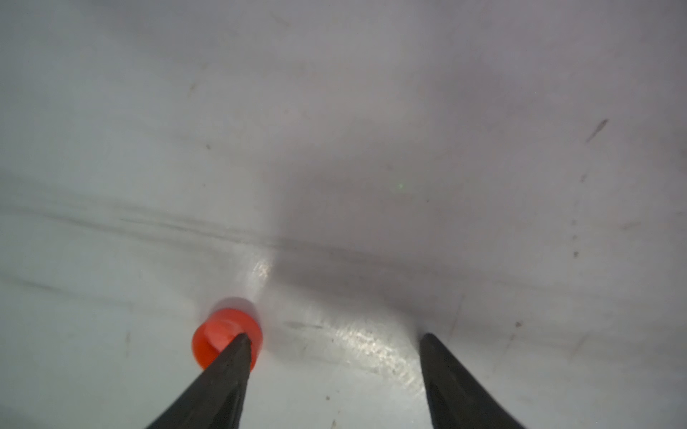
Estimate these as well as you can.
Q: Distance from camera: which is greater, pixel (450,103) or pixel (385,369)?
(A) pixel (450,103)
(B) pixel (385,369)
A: B
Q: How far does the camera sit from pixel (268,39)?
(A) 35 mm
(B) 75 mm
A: B
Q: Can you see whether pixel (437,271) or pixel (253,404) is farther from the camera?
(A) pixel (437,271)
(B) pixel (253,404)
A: B
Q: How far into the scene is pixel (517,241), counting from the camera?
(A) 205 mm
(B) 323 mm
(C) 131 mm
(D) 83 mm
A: D
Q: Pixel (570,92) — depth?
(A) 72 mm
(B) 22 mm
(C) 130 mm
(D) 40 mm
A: A
